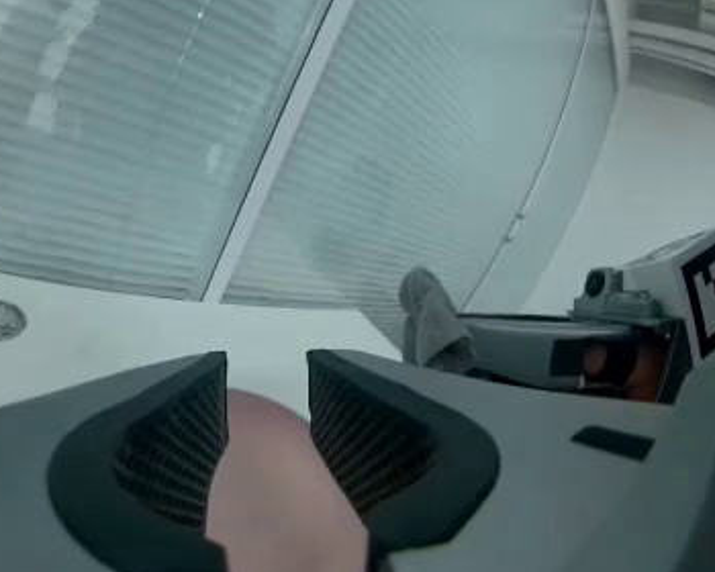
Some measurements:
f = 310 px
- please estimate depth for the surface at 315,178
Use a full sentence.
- The depth of the surface at 315,178 is 19.6 in.
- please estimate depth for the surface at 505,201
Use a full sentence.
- The depth of the surface at 505,201 is 40.9 in.
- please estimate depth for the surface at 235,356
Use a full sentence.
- The depth of the surface at 235,356 is 16.5 in.
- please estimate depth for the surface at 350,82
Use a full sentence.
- The depth of the surface at 350,82 is 16.9 in.
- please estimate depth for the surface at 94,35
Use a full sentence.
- The depth of the surface at 94,35 is 7.0 in.
